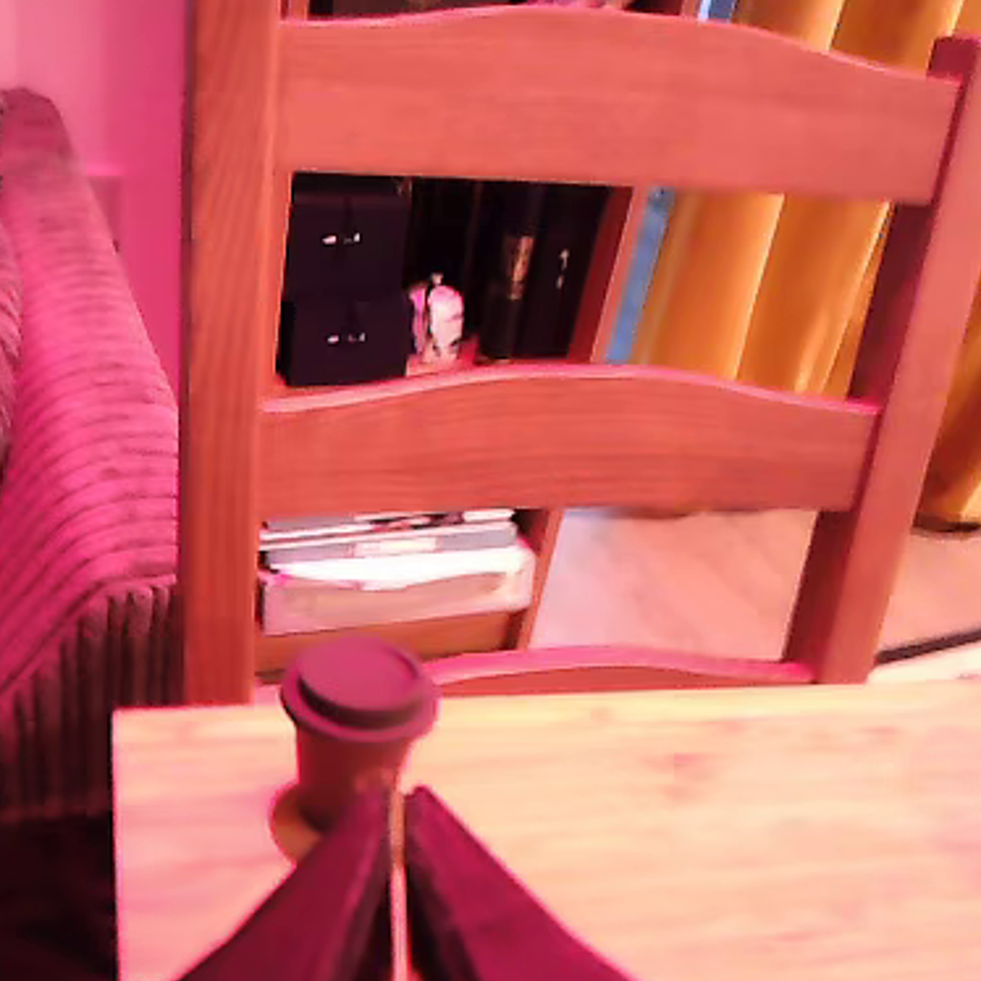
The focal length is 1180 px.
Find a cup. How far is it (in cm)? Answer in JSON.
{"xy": [358, 696], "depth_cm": 26.7}
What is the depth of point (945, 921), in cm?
28.9
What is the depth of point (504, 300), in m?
1.324
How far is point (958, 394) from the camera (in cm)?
195.7
